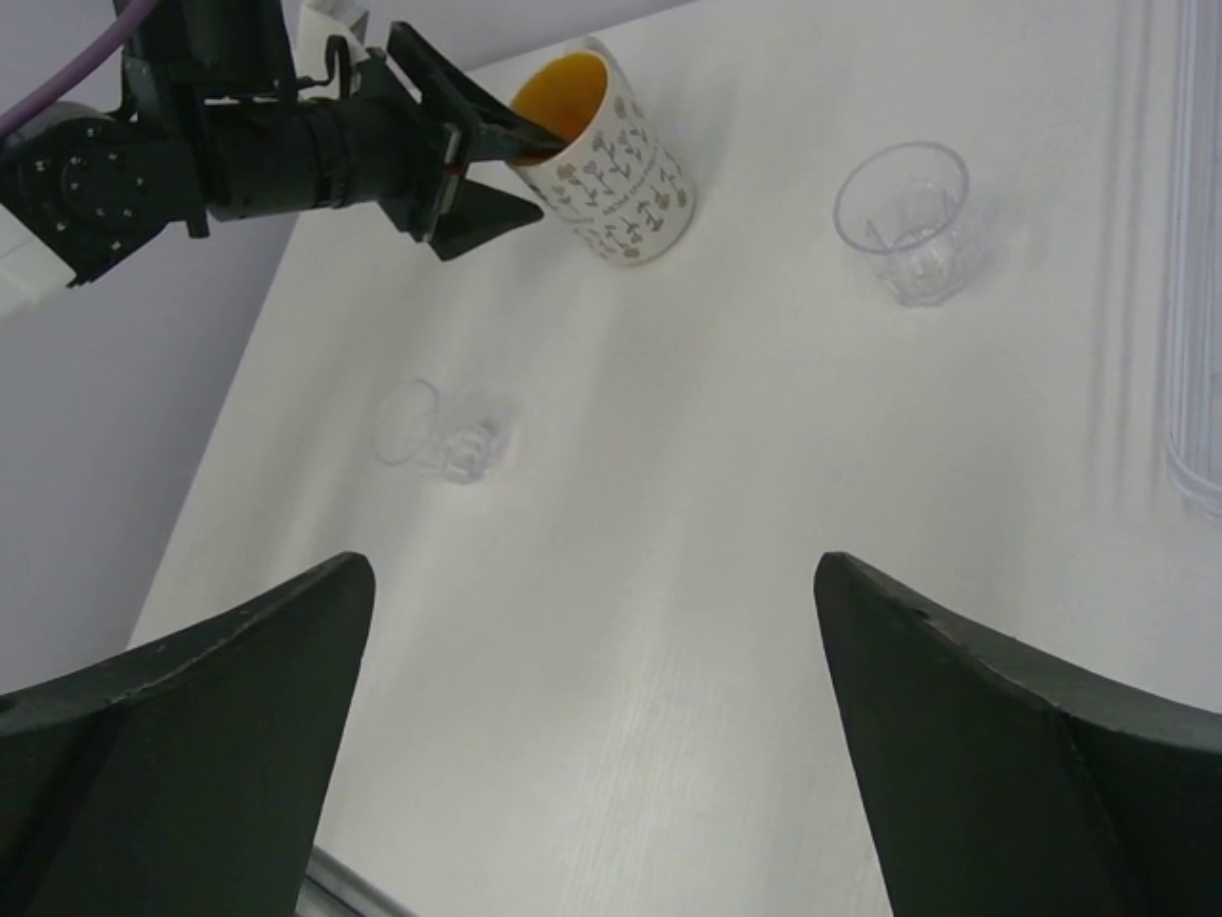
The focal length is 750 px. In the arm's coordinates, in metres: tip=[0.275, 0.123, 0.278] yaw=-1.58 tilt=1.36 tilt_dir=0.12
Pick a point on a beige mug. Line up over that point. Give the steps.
Beige mug: at (617, 186)
Spot straight below the gripper: (894, 716)
Gap right in the image ≈ -0.098 m
Gap up in the image ≈ 0.316 m
Image right, in the arm's axes = (cos(yaw), sin(yaw)) = (cos(-1.58), sin(-1.58)) = (-0.009, -1.000)
Image up, in the arm's axes = (-sin(yaw), cos(yaw)) = (1.000, -0.009)
Move = gap right · image right + gap up · image up = -0.098 · (-0.009, -1.000) + 0.316 · (1.000, -0.009) = (0.317, 0.095) m
New position = tip + move = (0.275, 0.123) + (0.317, 0.095) = (0.592, 0.218) m
Length of the move = √(0.317² + 0.095²) = 0.331 m
Already lined up (within 0.02 m)? 0.331 ≥ 0.02, so no
